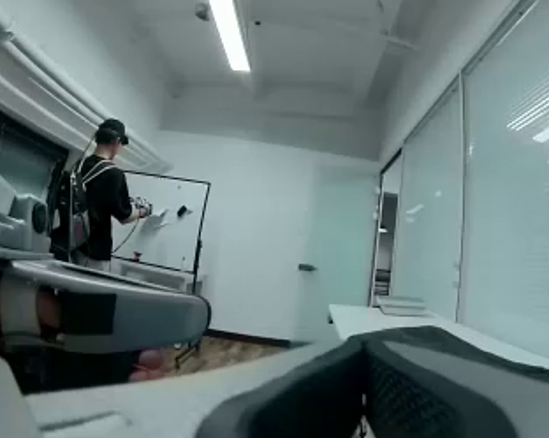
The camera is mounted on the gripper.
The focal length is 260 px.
| depth reading for the surface at (x=143, y=266) (m) | 2.9 |
| distance from the surface at (x=321, y=180) to the surface at (x=458, y=203) (m) | 2.3 |
| closest between the backpack seen at (x=497, y=359) and the surface at (x=331, y=189) | backpack seen at (x=497, y=359) |
